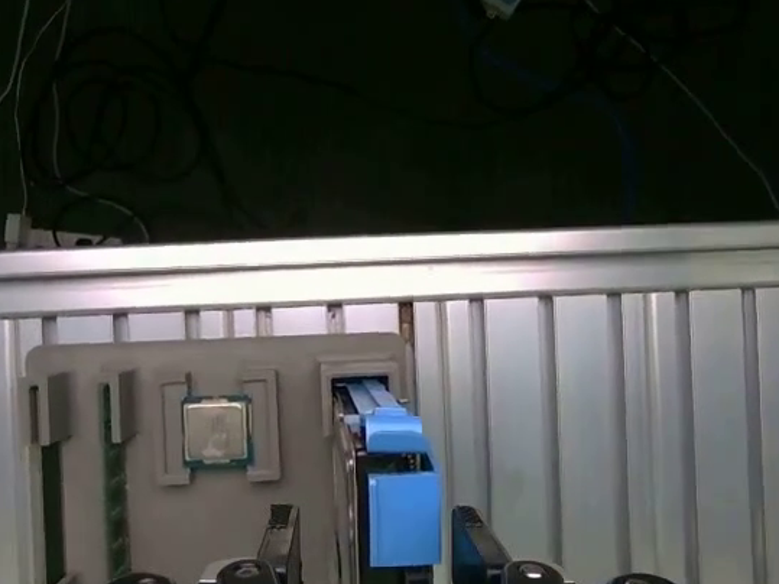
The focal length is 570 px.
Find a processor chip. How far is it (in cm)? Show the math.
Position in the image: (216, 432)
Edge pixels: (215, 396), (217, 465)
Span in the image = √((217 - 215)² + (465 - 396)²) = 69 px
Actual span ≈ 3.7 cm
Depth = focal length × actual span / span in the image = 570 × 3.7 / 69 = 30.6 cm
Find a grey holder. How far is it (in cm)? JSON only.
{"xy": [143, 388], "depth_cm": 30.6}
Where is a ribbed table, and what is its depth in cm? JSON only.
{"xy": [606, 388], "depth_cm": 32.5}
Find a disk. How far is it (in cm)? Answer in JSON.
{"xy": [401, 511], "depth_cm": 16.1}
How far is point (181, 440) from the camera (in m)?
0.300
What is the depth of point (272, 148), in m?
1.145
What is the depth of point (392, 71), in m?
1.150
